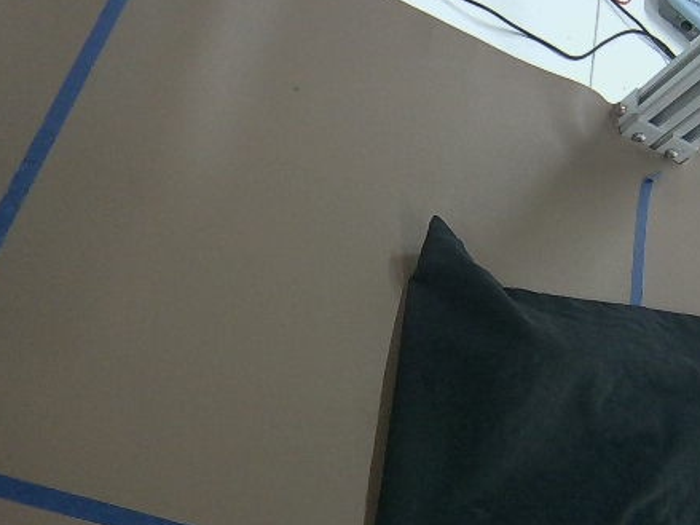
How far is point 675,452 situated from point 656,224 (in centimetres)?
17.8

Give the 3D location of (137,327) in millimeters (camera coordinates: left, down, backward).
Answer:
(112, 35, -397)

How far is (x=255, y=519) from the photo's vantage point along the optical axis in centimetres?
37.7

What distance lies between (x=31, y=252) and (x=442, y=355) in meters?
0.234

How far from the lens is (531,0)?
2.546 feet

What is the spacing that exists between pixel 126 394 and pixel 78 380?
0.024 metres

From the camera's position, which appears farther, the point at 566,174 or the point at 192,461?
the point at 566,174

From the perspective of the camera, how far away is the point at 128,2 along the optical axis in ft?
1.564

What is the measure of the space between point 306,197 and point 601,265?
0.221 meters

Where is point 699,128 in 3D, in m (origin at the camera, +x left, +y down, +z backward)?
(-0.266, -0.102, -0.557)

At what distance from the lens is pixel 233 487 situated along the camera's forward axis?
38.0cm

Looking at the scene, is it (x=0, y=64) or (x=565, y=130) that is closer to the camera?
(x=0, y=64)

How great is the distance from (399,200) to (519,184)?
9.8 centimetres

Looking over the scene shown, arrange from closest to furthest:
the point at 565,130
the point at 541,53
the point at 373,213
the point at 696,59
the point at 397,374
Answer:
the point at 397,374, the point at 373,213, the point at 696,59, the point at 565,130, the point at 541,53

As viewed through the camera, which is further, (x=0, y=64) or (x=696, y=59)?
(x=696, y=59)

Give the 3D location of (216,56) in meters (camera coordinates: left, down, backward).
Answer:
(0.084, -0.130, -0.483)

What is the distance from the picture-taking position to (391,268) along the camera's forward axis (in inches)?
18.34

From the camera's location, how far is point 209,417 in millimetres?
390

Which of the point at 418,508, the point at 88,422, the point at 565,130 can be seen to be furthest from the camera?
the point at 565,130

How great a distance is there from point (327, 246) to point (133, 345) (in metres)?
0.130

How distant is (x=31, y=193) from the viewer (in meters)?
0.407

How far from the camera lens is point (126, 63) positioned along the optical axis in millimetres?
459

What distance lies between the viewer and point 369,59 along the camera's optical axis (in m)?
0.526
